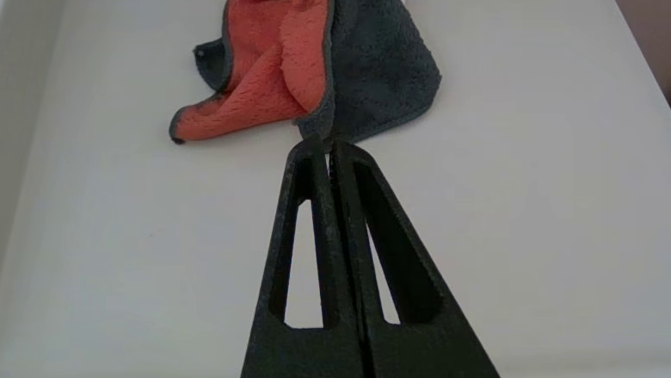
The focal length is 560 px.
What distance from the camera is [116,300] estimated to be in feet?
0.873

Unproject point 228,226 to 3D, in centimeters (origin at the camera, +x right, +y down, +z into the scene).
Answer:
(-5.6, 1.9, 28.8)

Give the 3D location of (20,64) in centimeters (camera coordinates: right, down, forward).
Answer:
(-17.9, -7.1, 30.0)

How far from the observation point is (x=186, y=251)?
280 millimetres

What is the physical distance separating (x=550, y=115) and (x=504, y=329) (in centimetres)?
13.3

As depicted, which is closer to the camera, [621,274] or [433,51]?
[621,274]

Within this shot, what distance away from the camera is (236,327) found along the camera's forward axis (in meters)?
0.262

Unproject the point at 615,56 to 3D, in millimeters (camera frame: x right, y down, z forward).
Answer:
(173, -83, 355)

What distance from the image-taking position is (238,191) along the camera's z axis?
29.9 cm

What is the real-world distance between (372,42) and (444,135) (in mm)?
68

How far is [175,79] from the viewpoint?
334 millimetres

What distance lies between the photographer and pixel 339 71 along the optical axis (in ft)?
1.009

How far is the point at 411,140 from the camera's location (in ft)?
1.051

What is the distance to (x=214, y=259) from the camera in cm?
27.9

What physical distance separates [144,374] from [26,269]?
86 mm

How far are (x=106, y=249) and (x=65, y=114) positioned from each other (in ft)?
0.315

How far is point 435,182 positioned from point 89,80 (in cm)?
21.8

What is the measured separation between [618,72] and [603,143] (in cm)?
5.6

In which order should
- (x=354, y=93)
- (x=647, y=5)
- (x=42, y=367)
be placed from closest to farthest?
(x=42, y=367) < (x=354, y=93) < (x=647, y=5)

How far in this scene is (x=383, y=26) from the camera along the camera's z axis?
0.326m

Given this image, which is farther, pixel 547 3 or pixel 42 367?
pixel 547 3

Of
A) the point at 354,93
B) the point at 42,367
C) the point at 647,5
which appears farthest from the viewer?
the point at 647,5
